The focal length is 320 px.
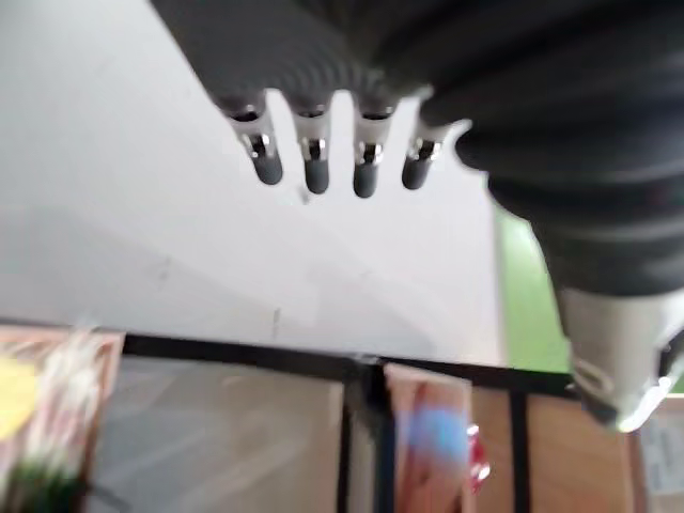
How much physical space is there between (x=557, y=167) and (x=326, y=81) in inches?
2.74

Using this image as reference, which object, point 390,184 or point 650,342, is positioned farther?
point 390,184

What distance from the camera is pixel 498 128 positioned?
72 millimetres

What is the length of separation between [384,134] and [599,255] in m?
0.114

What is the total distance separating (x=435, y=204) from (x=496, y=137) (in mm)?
661

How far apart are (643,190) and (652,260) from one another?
0.025 m

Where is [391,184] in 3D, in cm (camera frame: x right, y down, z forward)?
(8.6, -17.3, 68.1)

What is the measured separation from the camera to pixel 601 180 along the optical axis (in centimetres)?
6.2

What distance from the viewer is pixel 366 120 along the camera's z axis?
0.151 m

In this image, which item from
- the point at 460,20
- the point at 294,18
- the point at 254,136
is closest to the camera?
the point at 460,20

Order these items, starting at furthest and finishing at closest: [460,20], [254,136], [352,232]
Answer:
1. [352,232]
2. [254,136]
3. [460,20]

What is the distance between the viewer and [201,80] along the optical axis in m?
0.101

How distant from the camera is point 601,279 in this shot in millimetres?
93

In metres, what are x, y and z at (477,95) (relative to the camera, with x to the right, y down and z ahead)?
(0.026, -0.035, 0.066)

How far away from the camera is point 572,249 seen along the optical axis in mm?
89

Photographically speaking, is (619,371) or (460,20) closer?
(460,20)

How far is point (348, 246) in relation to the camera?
2.015 ft

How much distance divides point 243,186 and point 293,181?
9.1 centimetres

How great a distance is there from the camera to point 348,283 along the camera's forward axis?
0.599m

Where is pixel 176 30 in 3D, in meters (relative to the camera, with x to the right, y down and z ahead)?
(-0.042, -0.058, 0.079)

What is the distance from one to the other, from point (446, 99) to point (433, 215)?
2.145ft

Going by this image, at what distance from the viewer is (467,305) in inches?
26.93

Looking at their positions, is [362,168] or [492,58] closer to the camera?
[492,58]
